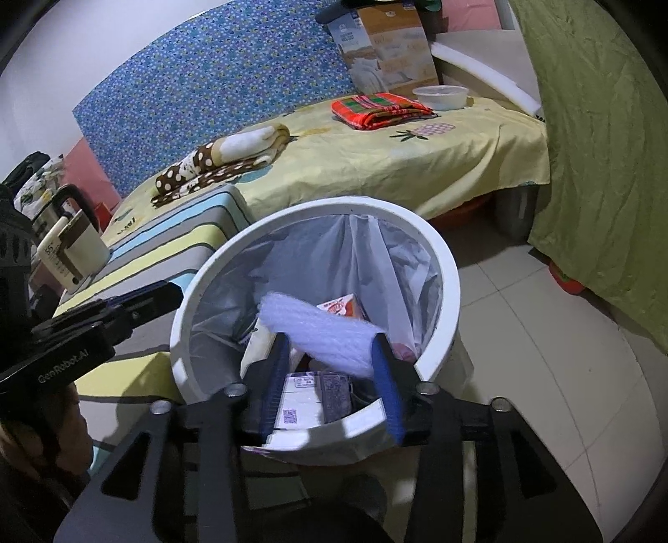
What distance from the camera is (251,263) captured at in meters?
0.29

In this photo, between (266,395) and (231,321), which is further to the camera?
(231,321)

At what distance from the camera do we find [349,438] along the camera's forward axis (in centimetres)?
11.0

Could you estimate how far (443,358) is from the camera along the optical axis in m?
0.12

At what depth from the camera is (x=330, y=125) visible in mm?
818

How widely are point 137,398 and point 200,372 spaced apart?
72 mm

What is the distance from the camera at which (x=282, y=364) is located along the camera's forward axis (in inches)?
3.78

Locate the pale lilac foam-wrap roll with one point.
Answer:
[322, 330]

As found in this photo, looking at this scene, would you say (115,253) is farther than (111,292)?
Yes

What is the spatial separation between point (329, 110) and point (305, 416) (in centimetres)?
126.8

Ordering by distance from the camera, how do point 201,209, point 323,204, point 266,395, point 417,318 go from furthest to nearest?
point 201,209
point 323,204
point 417,318
point 266,395

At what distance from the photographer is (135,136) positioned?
3.460ft

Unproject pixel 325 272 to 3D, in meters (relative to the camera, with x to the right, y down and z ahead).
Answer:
(-0.001, -0.005, 0.301)

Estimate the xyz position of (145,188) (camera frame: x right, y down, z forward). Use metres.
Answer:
(-1.006, -0.494, 1.113)

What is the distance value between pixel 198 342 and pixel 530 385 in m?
0.73

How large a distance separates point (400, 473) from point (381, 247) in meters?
0.53

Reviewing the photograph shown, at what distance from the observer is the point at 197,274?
0.804ft

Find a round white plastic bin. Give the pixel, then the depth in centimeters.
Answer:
(449, 267), 16.5 centimeters

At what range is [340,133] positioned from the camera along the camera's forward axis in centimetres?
71.2
